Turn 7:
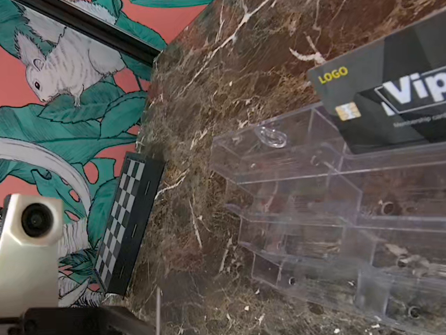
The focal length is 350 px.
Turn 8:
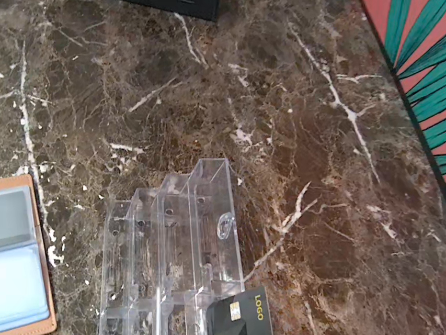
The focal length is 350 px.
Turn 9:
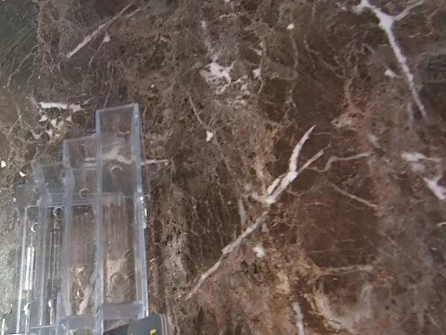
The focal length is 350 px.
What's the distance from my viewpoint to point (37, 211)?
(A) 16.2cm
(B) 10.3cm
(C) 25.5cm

C

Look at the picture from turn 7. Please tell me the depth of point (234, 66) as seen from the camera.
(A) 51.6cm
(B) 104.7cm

A

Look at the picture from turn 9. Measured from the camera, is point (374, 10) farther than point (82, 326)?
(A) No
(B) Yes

B

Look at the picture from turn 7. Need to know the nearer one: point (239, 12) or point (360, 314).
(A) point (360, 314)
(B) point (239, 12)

A

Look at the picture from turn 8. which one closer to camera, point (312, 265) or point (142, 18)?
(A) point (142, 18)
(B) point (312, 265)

B

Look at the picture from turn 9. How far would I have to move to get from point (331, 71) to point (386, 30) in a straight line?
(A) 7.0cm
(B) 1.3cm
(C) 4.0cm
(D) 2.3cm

A

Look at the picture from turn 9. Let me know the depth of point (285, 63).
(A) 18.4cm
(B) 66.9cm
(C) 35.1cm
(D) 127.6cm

C

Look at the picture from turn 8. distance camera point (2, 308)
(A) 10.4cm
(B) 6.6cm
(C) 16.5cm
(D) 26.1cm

D

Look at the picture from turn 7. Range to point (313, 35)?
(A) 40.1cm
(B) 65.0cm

A

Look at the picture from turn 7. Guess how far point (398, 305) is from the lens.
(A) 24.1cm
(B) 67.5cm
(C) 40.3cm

A

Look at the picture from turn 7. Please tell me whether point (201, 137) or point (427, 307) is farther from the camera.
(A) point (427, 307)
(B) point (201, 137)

B

